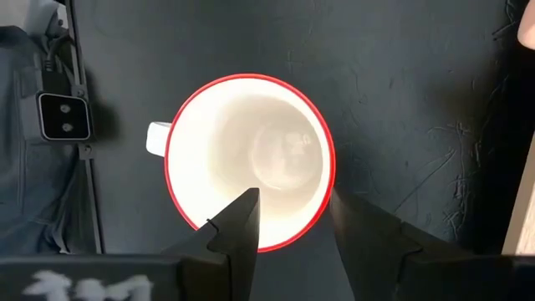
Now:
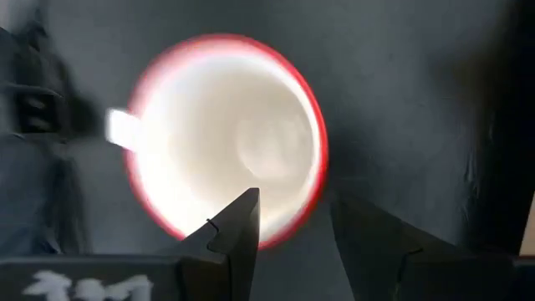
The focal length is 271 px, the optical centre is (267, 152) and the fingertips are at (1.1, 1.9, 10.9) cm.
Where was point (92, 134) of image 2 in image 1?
[109, 138]
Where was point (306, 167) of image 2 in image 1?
[314, 181]
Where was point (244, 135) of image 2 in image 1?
[260, 150]
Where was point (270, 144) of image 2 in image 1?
[282, 157]
